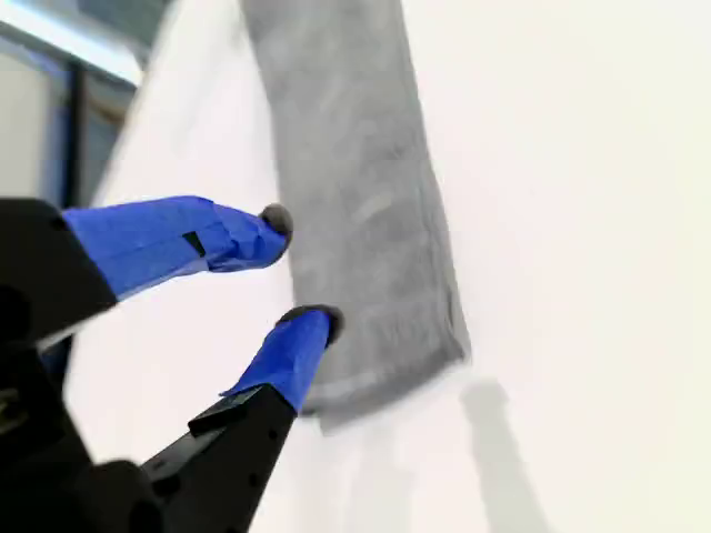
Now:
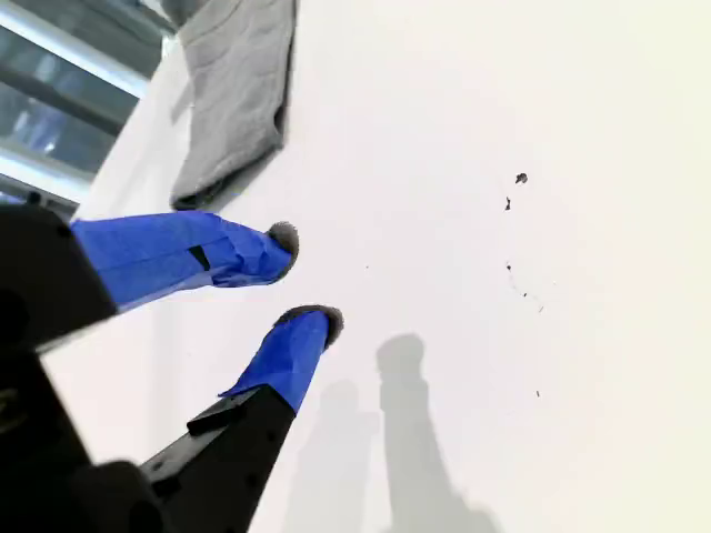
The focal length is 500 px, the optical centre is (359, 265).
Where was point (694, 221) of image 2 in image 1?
out of view
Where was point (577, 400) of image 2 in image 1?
out of view
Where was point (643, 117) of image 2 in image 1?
out of view
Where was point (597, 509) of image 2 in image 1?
out of view
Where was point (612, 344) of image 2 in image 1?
out of view
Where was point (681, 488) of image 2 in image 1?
out of view
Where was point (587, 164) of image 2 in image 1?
out of view
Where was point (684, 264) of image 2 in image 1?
out of view
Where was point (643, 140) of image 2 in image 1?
out of view
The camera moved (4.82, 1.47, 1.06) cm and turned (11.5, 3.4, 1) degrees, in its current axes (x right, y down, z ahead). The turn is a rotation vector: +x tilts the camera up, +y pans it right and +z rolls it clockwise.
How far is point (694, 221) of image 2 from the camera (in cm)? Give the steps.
Same point in image 1: out of view, so can't triangulate
Depth by eye ≈ 12.1 cm
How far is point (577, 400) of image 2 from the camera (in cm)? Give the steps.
Same point in image 1: out of view, so can't triangulate
Depth by eye ≈ 12.7 cm
